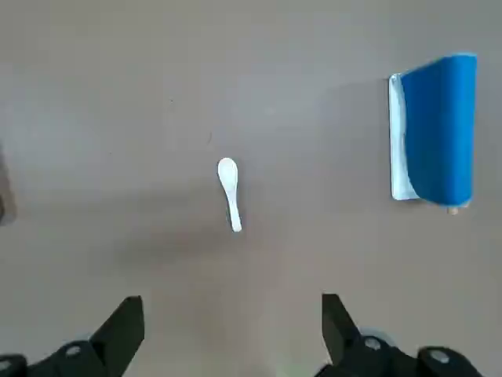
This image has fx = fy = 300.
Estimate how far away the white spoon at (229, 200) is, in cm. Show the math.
Physical size: about 13.3 cm
Edge pixels: (226, 158), (231, 225)
Size in pixels = sqrt((231 - 226)^2 + (225 - 158)^2) = 67 px
Depth = focal length * physical size / size in pixels = 300 * 13.3 / 67 = 59.6 cm
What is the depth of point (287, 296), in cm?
63.2
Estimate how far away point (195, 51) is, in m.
0.550
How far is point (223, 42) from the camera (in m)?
0.548
